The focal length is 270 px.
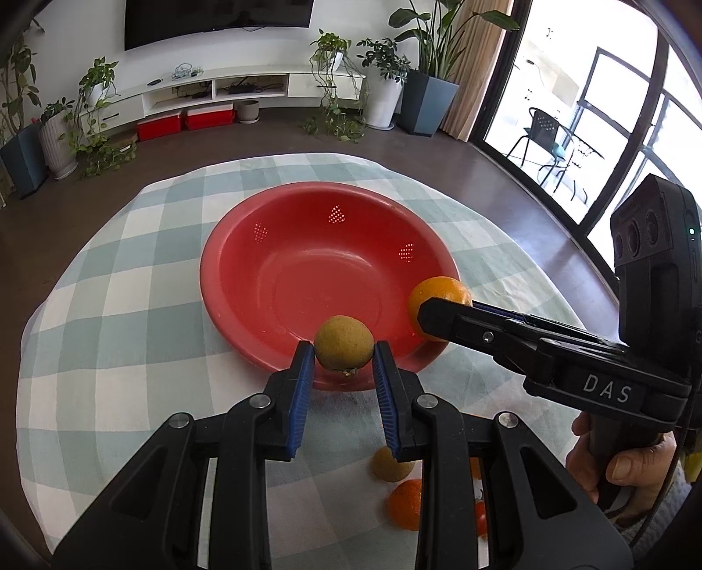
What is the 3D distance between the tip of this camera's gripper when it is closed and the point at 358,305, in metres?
0.112

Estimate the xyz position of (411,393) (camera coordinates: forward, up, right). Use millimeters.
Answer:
(85, -38, 23)

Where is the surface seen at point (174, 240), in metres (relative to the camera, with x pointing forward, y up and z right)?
(0.251, 0.045, -0.181)

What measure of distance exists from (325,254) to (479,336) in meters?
0.187

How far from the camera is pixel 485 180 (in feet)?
5.588

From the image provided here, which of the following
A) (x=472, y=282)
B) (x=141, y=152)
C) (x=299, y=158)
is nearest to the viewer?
(x=472, y=282)

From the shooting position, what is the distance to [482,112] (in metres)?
1.972

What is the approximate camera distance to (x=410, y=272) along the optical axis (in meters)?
0.244

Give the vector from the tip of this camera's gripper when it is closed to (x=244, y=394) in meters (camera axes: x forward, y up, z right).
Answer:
(0.043, -0.046, -0.070)

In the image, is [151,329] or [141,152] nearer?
[151,329]

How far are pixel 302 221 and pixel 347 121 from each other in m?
1.776

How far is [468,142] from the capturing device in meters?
2.242

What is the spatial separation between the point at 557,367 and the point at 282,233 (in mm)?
237

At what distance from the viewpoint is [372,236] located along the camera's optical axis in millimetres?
266

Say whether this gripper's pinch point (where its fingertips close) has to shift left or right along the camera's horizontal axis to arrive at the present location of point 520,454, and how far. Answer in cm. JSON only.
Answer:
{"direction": "right", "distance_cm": 4.8}

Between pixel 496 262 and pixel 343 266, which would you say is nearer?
pixel 343 266

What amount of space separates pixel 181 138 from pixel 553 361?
2.028 m

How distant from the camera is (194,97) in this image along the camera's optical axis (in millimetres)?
1373

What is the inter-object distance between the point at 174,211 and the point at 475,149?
2.679 m

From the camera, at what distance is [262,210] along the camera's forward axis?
0.739 ft

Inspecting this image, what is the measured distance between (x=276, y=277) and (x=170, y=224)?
15.4 centimetres

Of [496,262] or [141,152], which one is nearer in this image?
[496,262]

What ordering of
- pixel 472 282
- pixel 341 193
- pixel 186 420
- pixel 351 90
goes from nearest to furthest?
pixel 186 420 → pixel 341 193 → pixel 472 282 → pixel 351 90

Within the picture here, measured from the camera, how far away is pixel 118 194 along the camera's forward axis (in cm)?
100.0

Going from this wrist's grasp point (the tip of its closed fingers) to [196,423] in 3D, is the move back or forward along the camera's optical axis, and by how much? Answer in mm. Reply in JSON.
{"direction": "back", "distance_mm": 63}

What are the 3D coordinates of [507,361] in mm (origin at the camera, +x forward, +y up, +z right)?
(95, -33, 69)

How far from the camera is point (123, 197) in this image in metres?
0.994
